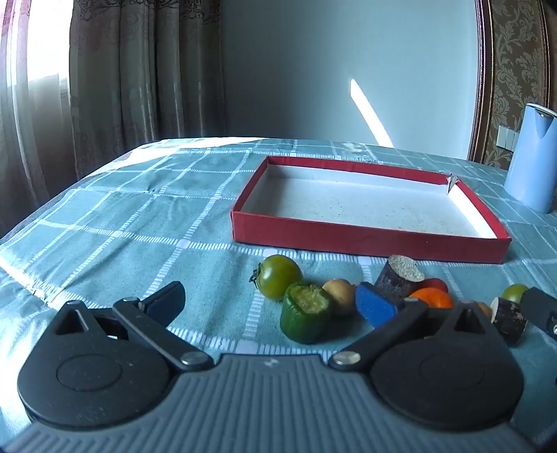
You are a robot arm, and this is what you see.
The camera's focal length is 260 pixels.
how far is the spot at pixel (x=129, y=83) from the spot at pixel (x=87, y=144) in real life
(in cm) ~25.4 cm
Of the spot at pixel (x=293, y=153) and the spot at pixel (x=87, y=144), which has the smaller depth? The spot at pixel (x=293, y=153) is nearer.
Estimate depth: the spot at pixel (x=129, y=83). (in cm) Somewhere near 71.0 cm.
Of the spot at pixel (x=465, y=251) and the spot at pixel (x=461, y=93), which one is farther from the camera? I'd go with the spot at pixel (x=461, y=93).
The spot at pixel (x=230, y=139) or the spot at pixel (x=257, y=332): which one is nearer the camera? The spot at pixel (x=257, y=332) is in front.
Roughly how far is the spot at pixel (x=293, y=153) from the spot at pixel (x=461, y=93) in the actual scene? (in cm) It's about 91.0 cm.
